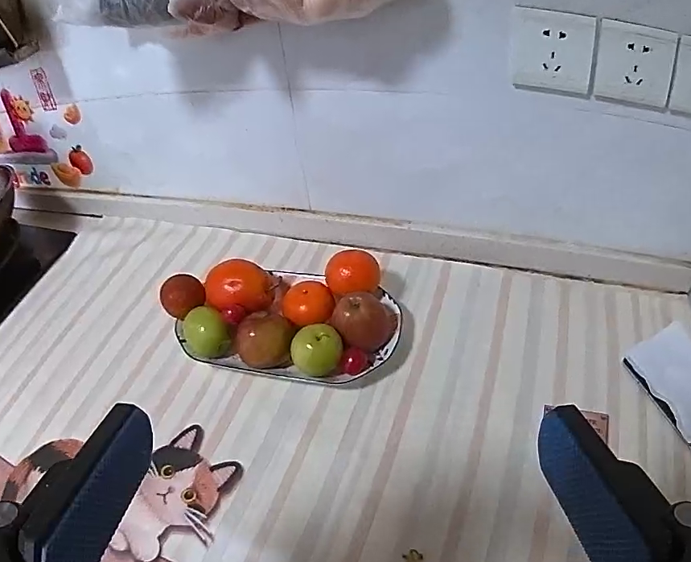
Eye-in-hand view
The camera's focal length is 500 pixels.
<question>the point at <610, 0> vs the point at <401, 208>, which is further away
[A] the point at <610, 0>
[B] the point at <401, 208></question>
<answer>[B] the point at <401, 208></answer>
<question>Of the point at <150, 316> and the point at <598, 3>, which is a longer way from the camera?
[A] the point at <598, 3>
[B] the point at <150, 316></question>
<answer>[B] the point at <150, 316></answer>
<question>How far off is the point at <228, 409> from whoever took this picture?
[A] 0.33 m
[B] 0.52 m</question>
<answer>[B] 0.52 m</answer>
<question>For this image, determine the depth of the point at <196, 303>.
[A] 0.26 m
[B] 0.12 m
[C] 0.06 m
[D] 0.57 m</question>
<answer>[D] 0.57 m</answer>
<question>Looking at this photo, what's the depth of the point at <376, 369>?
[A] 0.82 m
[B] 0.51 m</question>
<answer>[B] 0.51 m</answer>
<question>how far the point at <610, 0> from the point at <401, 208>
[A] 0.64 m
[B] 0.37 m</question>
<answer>[B] 0.37 m</answer>
